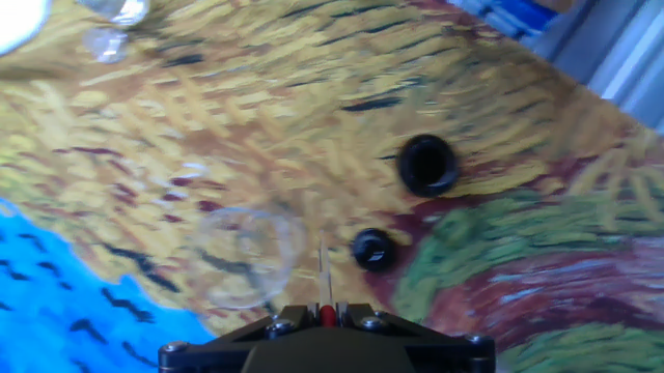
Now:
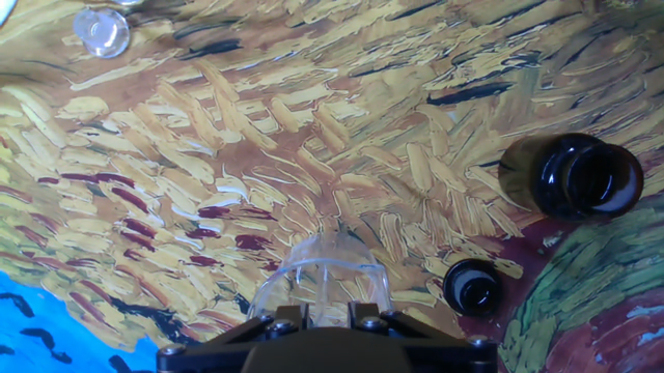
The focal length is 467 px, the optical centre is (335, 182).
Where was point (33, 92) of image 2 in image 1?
[53, 85]
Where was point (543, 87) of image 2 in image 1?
[426, 102]
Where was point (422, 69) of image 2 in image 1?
[338, 84]
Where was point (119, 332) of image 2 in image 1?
[108, 268]
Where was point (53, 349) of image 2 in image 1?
[59, 279]
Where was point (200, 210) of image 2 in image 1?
[171, 180]
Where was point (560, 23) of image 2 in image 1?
[440, 55]
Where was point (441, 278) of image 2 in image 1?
[349, 241]
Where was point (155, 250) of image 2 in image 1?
[136, 208]
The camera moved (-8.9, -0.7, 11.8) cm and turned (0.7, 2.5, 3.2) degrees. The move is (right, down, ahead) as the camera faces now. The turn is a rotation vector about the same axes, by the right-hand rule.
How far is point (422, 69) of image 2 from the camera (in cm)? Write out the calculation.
Match in image 1: (338, 84)
Lens distortion: small
Corrected for the turn = (338, 84) rotated by (-0.7, -2.5, -3.2) degrees = (312, 90)
Disparity in x = 312 - 422 = -110 px
Pixels from centre = 312 - 335 = -23 px
Depth = (focal length × move right - pixels from centre × move ahead) / disparity = (467 × (-8.9) - (-23) × 11.8) / (-110) = (-4156.3 - (-271.4)) / (-110) = -3884.9 / (-110) = 35.3 cm
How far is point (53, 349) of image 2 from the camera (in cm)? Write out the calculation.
Match in image 1: (59, 279)
Lens distortion: small
Corrected for the turn = (59, 279) rotated by (-0.7, -2.5, -3.2) degrees = (36, 304)
Disparity in y = 304 - 349 = -45 px
Pixels from centre = 304 - 182 = 122 px
Depth = (focal length × move down - pixels from centre × move ahead) / disparity = (467 × (-0.7) - 122 × 11.8) / (-45) = (-326.9 - 1439.6) / (-45) = -1766.5 / (-45) = 39.3 cm
